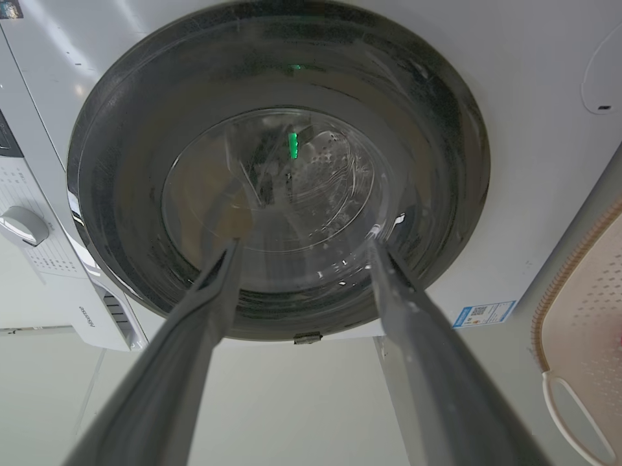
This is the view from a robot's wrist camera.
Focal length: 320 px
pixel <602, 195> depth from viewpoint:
46.5 centimeters.
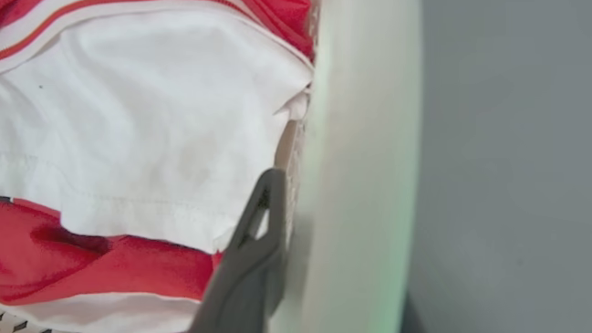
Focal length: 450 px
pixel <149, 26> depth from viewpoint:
18.5 centimeters.
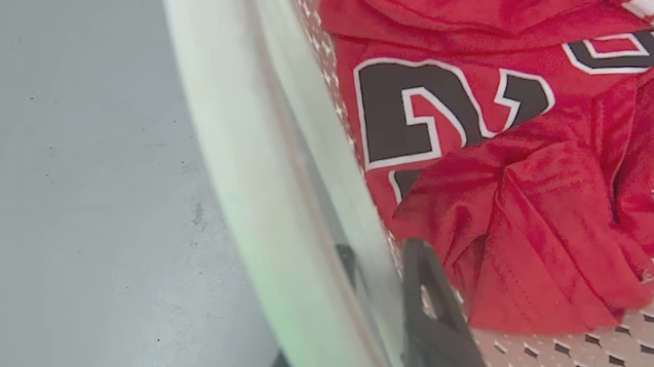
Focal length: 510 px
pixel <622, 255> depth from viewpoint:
19.9 centimeters.
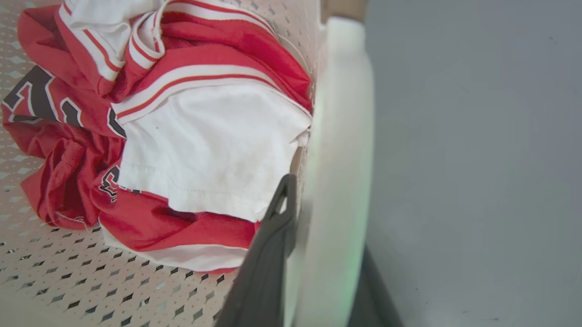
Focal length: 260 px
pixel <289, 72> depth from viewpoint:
20.3 centimeters.
